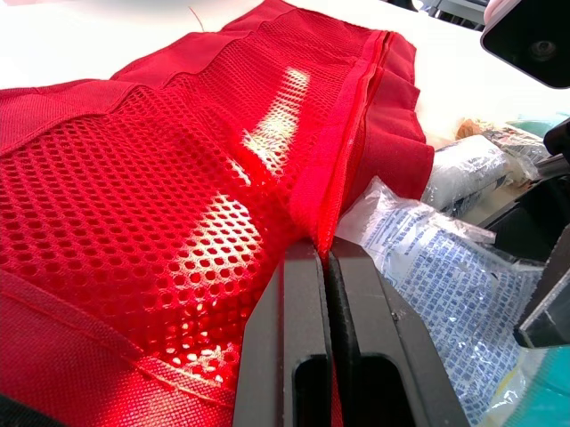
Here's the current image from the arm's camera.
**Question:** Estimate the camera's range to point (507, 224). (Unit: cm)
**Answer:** Roughly 13.0 cm

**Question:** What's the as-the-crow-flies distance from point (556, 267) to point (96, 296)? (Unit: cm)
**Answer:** Roughly 11.5 cm

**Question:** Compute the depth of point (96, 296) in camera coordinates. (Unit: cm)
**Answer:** Roughly 8.4 cm

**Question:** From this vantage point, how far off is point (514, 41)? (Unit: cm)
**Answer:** Roughly 12.8 cm

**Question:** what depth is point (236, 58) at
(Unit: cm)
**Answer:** Roughly 20.0 cm

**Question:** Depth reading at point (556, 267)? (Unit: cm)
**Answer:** Roughly 8.7 cm

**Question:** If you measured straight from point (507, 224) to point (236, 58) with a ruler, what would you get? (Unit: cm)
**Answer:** Roughly 16.3 cm

